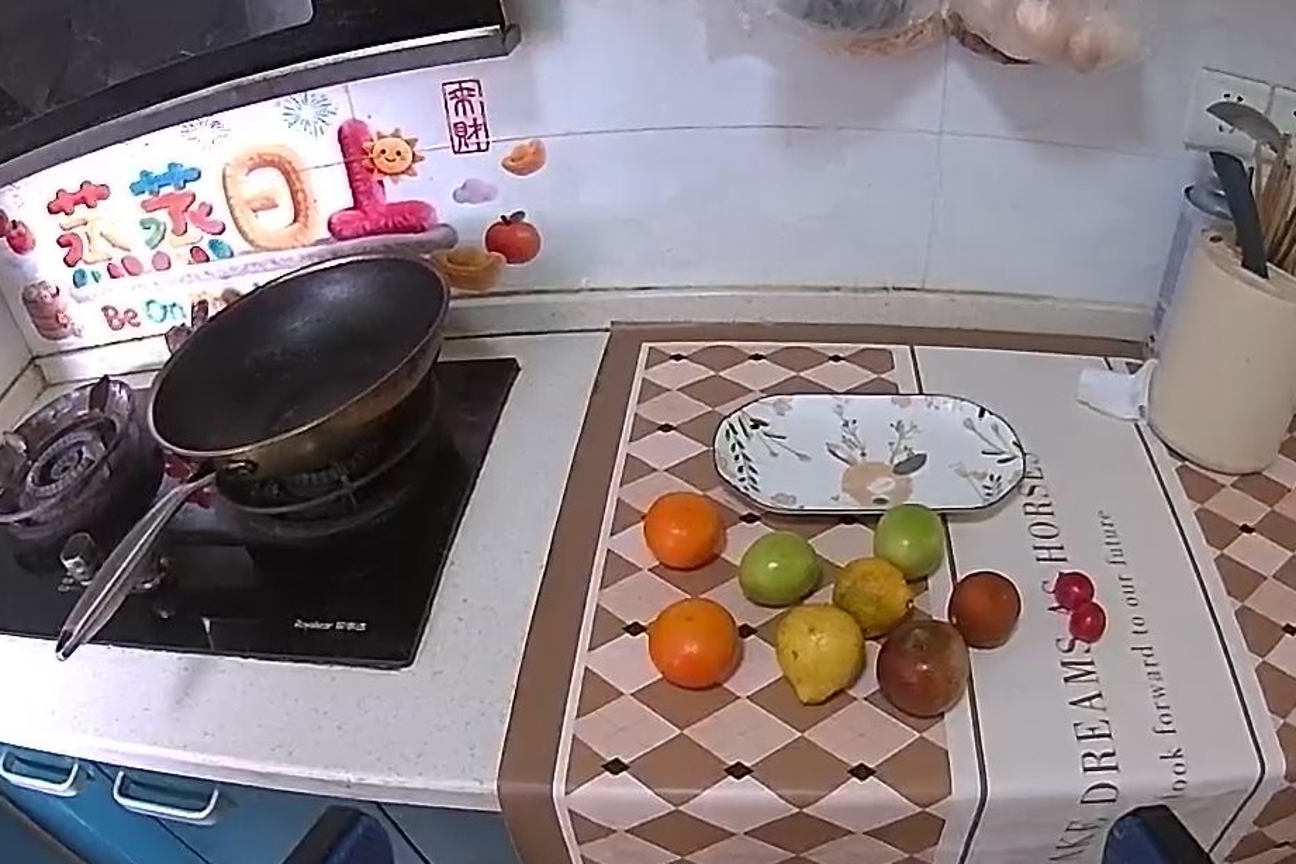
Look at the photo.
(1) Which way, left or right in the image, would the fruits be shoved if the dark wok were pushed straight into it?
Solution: right
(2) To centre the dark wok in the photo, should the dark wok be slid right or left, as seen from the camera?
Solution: right
